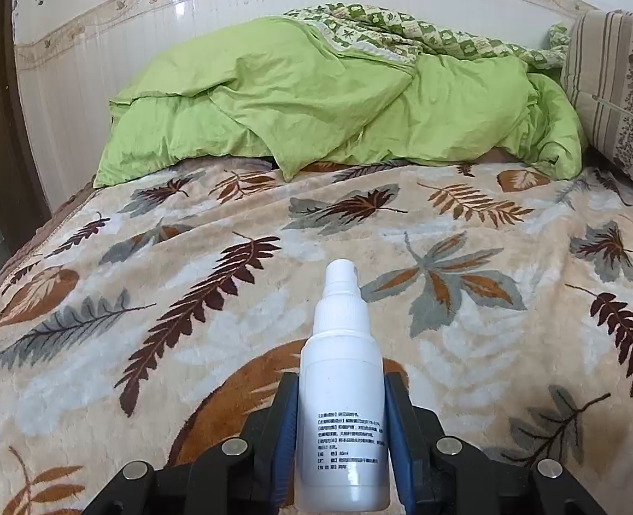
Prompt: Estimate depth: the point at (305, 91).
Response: The depth is 0.546 m.

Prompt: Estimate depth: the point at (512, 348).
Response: The depth is 0.206 m.

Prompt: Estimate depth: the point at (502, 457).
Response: The depth is 0.136 m.

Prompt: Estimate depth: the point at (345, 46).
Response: The depth is 0.609 m.

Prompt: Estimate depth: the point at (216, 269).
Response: The depth is 0.327 m.

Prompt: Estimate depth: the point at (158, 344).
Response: The depth is 0.239 m.

